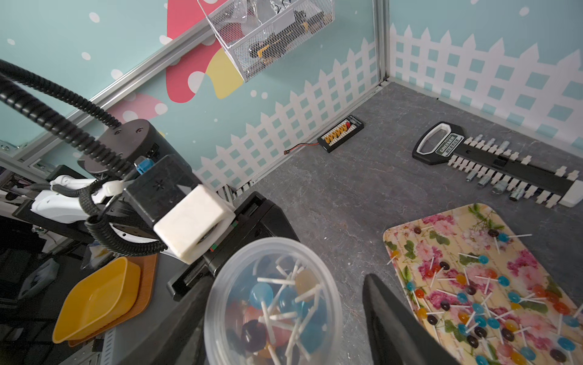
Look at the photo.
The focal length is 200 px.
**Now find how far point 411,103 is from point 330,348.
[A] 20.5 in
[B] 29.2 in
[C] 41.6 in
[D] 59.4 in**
[B] 29.2 in

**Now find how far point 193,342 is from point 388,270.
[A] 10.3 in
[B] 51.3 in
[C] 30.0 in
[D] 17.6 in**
[D] 17.6 in

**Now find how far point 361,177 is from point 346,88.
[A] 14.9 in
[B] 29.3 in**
[A] 14.9 in

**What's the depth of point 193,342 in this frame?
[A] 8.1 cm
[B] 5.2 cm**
[A] 8.1 cm

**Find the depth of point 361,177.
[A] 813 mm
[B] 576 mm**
[B] 576 mm

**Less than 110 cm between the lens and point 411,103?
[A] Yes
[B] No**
[A] Yes

